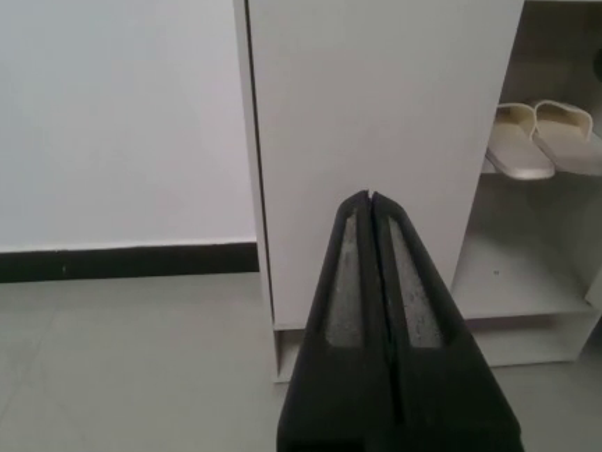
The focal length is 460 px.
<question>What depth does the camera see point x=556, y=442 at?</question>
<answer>22.7in.</answer>
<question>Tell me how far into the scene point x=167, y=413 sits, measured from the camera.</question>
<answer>24.7in.</answer>
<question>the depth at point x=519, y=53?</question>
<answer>24.0in.</answer>
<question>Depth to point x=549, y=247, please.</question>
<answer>26.4in.</answer>
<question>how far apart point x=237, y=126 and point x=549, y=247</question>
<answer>19.6in.</answer>
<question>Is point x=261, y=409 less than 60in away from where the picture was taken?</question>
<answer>Yep.</answer>
